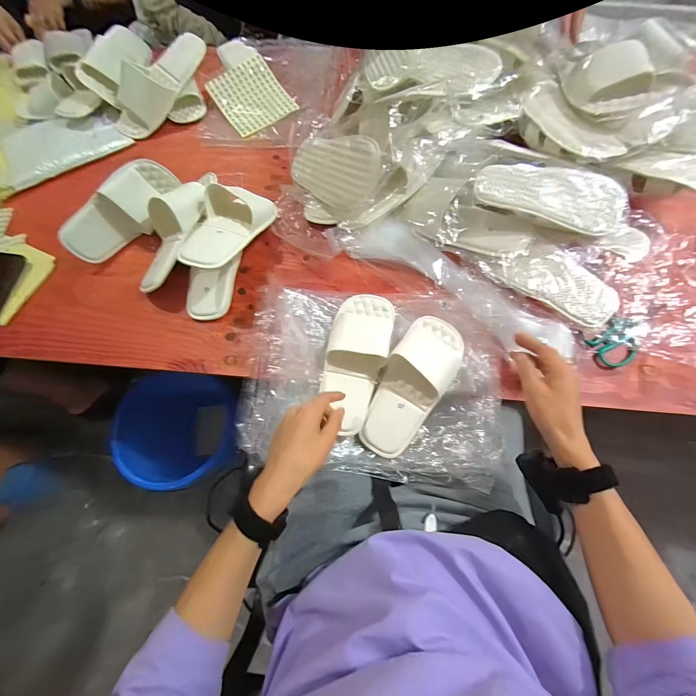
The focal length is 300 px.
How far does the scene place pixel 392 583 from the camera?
0.937 feet

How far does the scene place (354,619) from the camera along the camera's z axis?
0.903 ft

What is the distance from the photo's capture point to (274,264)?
0.58 meters

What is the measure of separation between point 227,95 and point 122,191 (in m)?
0.37

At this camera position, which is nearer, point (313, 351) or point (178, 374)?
point (313, 351)

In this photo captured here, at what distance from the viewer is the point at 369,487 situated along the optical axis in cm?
43.2

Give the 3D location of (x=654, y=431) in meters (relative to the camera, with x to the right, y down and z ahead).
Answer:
(0.939, 0.256, 0.929)

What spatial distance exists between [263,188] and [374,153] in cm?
29.5

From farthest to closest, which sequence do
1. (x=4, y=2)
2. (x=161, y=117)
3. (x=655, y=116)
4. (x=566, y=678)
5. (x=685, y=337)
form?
(x=4, y=2), (x=161, y=117), (x=655, y=116), (x=685, y=337), (x=566, y=678)

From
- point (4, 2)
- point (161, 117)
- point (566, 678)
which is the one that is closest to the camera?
point (566, 678)

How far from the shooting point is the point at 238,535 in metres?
0.29

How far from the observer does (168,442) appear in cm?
80.1

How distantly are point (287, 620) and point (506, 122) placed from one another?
0.84 metres

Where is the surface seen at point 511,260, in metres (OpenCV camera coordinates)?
(0.266, -0.143, 0.495)

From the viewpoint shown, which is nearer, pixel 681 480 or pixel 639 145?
pixel 639 145

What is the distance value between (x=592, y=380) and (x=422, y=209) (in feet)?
1.34

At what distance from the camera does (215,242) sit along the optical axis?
1.681 ft

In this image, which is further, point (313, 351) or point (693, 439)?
point (693, 439)

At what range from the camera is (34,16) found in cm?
78.0

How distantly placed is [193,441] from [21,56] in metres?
1.10

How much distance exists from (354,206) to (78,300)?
54.9 cm

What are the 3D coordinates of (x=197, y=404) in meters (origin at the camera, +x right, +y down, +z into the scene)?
(-0.434, 0.162, 0.875)

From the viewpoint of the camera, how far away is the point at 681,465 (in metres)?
0.90
